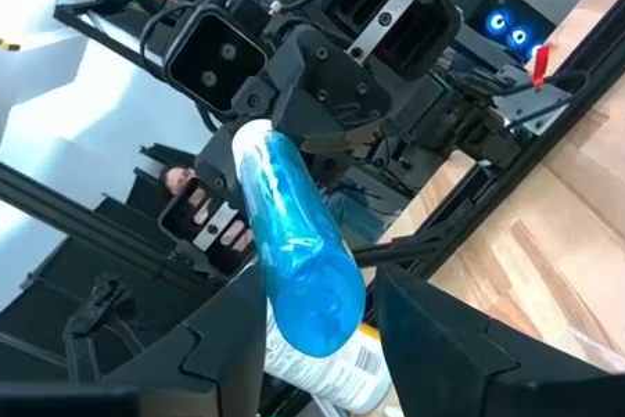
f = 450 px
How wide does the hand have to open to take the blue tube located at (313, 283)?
0.021 m
